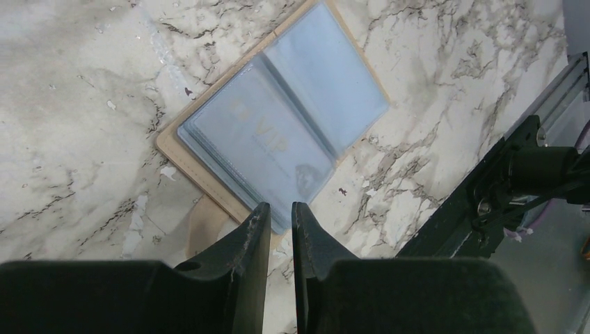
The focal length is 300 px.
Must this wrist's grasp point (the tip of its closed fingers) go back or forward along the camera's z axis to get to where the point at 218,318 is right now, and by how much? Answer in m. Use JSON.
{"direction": "back", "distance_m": 0.093}

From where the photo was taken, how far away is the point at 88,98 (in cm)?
14.4

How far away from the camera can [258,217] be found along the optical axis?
119 mm

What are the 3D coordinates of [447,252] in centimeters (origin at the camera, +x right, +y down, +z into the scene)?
(16.7, 9.1, 33.4)

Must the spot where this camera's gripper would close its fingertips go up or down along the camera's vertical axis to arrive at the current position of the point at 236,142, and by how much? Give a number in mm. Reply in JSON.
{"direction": "up", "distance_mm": 35}

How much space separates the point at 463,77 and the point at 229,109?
0.278 metres

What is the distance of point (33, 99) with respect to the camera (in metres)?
0.134

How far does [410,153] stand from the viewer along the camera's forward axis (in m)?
0.286

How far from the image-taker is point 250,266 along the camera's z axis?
77mm

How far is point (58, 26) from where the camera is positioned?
136 mm

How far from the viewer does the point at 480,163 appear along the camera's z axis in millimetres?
361

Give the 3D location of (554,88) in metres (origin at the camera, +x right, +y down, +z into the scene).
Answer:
(0.409, -0.130, 0.475)

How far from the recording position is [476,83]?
343 mm

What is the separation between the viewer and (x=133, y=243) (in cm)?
16.1

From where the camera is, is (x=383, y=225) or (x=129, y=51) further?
(x=383, y=225)

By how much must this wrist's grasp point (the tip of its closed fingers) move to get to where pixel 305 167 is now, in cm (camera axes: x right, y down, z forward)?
(1.2, -2.1, 5.6)

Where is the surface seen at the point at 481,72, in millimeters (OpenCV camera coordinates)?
(212, -114, 346)

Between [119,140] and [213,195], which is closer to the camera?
[119,140]

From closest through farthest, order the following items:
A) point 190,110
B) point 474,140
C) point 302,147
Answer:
point 190,110 → point 302,147 → point 474,140

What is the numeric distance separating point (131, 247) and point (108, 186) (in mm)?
35

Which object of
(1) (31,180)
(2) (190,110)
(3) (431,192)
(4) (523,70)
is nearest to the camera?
(1) (31,180)

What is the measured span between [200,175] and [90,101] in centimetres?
6.5

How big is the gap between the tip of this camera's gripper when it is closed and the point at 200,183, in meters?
0.057

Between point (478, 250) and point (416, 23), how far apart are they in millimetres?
276

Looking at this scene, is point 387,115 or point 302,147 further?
point 387,115

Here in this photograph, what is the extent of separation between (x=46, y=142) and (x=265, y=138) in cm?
10.8

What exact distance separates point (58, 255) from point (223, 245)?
0.109 meters
